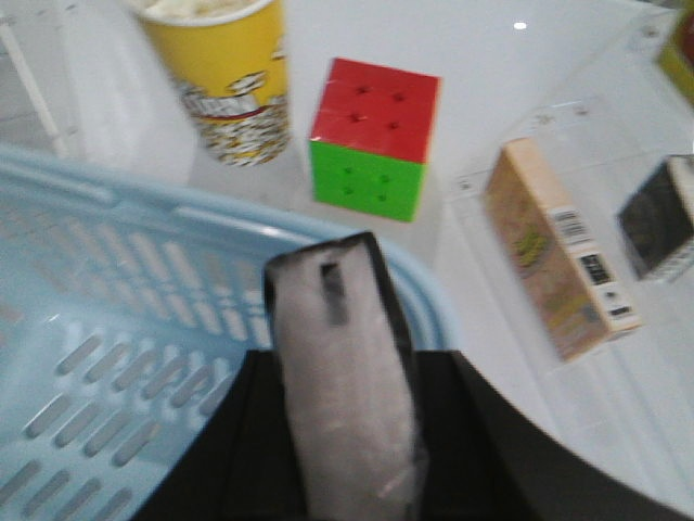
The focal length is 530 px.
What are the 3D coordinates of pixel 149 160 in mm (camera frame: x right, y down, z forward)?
(-175, -79, 482)

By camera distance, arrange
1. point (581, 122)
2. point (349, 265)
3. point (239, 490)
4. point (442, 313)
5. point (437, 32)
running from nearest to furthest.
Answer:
point (239, 490) < point (349, 265) < point (442, 313) < point (581, 122) < point (437, 32)

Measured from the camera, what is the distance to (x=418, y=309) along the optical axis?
0.23m

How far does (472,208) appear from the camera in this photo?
1.531 feet

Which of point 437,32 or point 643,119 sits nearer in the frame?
point 643,119

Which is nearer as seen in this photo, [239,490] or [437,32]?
[239,490]

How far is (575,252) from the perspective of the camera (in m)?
0.35

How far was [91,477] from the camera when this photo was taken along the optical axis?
0.36 meters

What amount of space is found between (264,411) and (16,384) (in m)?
0.37

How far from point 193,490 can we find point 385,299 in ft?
0.14

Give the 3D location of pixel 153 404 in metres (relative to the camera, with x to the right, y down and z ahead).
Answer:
(-0.135, 0.111, 0.382)

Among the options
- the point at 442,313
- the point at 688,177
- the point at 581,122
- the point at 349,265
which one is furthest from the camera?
the point at 581,122

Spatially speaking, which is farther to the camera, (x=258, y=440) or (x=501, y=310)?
(x=501, y=310)

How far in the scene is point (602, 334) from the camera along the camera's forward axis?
34.2cm

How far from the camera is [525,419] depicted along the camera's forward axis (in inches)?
3.45

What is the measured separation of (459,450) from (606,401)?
1.211 feet

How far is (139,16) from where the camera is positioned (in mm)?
327

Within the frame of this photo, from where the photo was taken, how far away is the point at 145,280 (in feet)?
1.08

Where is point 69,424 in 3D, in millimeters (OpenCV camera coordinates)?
(-190, 123, 375)

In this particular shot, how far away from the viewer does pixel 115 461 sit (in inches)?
14.36

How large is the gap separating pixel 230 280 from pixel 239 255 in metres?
0.03

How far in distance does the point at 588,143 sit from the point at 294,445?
0.49 meters

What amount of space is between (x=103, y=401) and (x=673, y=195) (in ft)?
1.29
